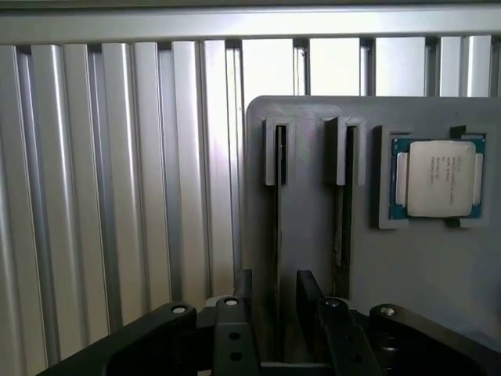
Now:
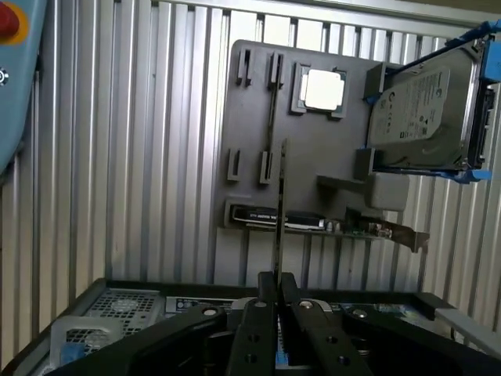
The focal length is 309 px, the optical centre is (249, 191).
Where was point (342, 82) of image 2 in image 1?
[479, 157]
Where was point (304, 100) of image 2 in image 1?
[403, 204]
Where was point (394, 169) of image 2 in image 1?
out of view
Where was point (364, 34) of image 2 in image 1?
out of view
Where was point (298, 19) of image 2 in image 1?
[375, 37]
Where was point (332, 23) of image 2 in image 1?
[443, 36]
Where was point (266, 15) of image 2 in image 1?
[311, 38]
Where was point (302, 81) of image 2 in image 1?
[397, 165]
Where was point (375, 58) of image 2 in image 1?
out of view
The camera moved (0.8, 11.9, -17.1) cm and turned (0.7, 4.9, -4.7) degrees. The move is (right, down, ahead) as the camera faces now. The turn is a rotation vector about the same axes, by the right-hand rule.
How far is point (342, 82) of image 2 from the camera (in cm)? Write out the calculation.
Same point in image 1: (479, 157)
Lens distortion: small
Corrected for the turn = (479, 157) rotated by (-0.7, -4.9, 4.7) degrees = (442, 179)
Disparity in x = 442 - 342 = 100 px
Pixels from centre = 442 - 249 = 193 px
Depth = (focal length × move right - pixels from centre × move ahead) / disparity = (309 × 0.8 - 193 × (-17.1)) / 100 = (247.2 - (-3300.3)) / 100 = 3547.5 / 100 = 35.5 cm
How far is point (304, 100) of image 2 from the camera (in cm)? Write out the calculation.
Same point in image 1: (403, 204)
Lens distortion: small
Corrected for the turn = (403, 204) rotated by (-0.7, -4.9, 4.7) degrees = (370, 218)
Disparity in y = 218 - 100 = 118 px
Pixels from centre = 218 - 191 = 27 px
Depth = (focal length × move down - pixels from centre × move ahead) / disparity = (309 × 11.9 - 27 × (-17.1)) / 118 = (3677.1 - (-461.7)) / 118 = 4138.8 / 118 = 35.1 cm
